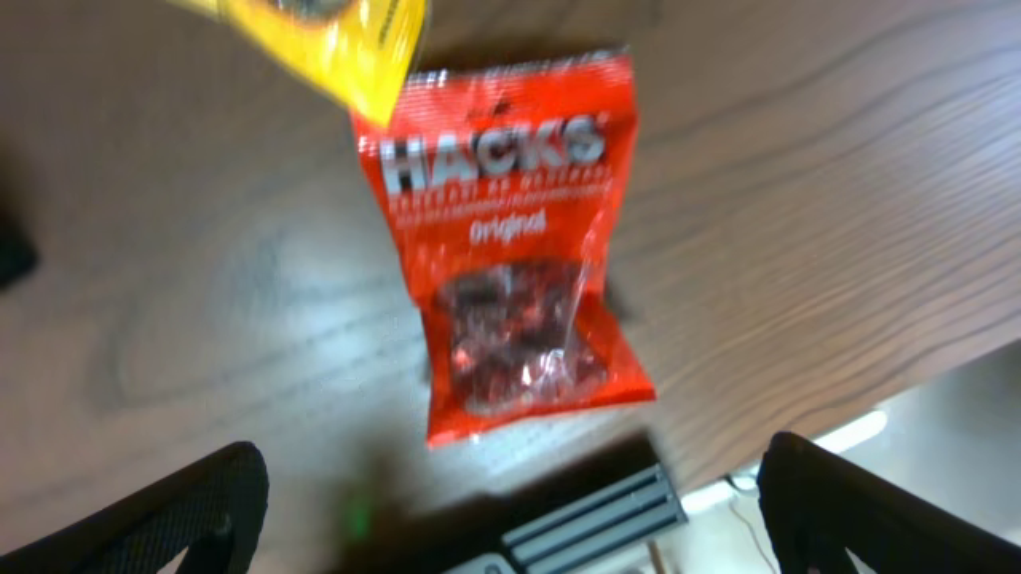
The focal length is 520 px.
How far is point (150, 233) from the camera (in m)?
0.213
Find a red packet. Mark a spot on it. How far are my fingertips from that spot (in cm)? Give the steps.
Where the fingertips would meet: pixel (504, 474), depth ≈ 9.5 cm
Red packet: pixel (498, 160), depth ≈ 20.0 cm
Forward = object depth − fingertip depth = 20.0 − 9.5 = 10.5 cm
Right of the fingertips ≈ -0.3 cm
Down from the fingertips ≈ -8.3 cm
Straight-line distance = √(forward² + right² + down²) = √(10.5² + (-0.3)² + (-8.3)²) = 13.4 cm
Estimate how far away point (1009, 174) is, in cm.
26.4
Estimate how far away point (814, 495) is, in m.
0.075
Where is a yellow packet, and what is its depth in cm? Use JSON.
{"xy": [348, 48], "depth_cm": 16.9}
